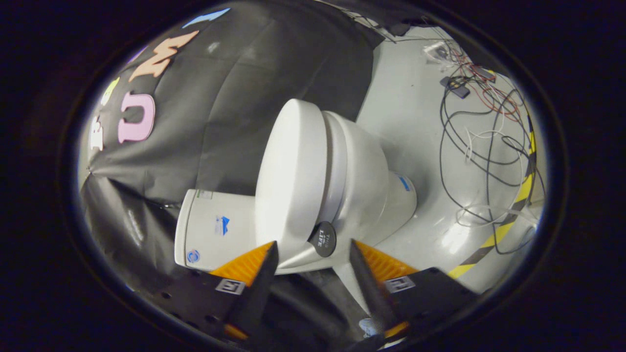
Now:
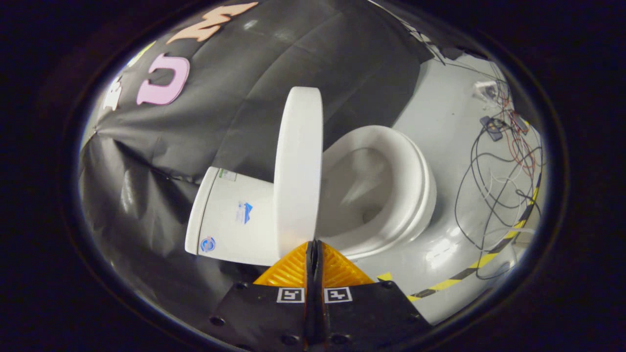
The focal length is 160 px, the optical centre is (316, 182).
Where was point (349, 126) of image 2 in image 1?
hidden
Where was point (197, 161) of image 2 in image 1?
[182, 188]
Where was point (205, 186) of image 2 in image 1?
[185, 207]
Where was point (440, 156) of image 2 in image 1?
[410, 132]
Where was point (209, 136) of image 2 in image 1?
[187, 162]
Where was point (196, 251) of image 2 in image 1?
[185, 263]
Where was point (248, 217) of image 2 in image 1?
[226, 229]
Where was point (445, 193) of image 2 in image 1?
[425, 167]
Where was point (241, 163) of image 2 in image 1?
[220, 183]
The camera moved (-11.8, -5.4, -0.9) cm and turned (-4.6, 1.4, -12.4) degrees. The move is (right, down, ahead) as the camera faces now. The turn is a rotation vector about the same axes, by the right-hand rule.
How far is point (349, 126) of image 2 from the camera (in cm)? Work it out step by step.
In image 1: hidden, so can't triangulate
Depth ≈ 65.9 cm
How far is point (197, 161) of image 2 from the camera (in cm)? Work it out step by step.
In image 1: (182, 188)
Lens distortion: too large to triangulate
Depth ≈ 58.0 cm
